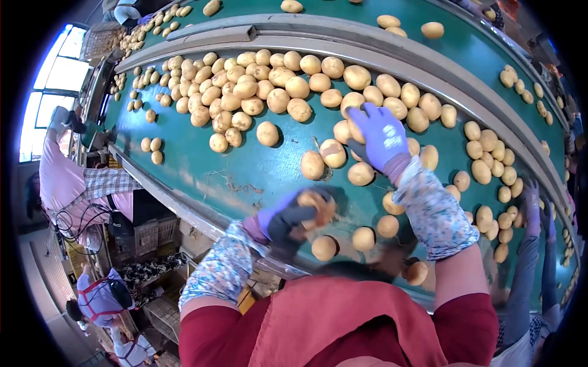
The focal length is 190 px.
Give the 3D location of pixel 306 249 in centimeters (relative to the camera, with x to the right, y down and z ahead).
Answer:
(0.7, 14.3, 45.2)

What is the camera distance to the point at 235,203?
490 mm

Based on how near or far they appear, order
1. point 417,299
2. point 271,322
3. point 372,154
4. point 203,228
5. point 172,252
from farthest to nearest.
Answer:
point 172,252
point 203,228
point 417,299
point 372,154
point 271,322

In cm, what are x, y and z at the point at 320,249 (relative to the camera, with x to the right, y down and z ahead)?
(3.9, 12.8, 40.3)

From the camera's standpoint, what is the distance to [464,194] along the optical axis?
0.329m

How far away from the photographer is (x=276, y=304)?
245mm

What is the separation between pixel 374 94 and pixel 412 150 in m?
0.150

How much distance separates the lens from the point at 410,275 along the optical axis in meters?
0.365

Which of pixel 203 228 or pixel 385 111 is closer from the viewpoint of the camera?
pixel 385 111

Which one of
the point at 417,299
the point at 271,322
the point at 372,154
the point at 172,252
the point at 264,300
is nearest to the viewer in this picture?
the point at 271,322

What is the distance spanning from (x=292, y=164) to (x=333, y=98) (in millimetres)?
184

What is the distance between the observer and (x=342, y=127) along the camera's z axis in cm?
37.7

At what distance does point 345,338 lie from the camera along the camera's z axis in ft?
0.583

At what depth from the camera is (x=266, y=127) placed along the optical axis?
0.415m

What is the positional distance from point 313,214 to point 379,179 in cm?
20.5

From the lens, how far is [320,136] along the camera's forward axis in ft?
1.463

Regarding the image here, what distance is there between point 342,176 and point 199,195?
16.61 inches

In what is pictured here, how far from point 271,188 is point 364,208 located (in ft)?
0.762

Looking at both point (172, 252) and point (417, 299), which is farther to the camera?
point (172, 252)

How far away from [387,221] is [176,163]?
669 millimetres

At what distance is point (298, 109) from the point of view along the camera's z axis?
39.5 cm

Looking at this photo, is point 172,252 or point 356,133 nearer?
point 356,133

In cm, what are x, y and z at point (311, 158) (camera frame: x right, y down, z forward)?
(1.7, -7.1, 39.5)
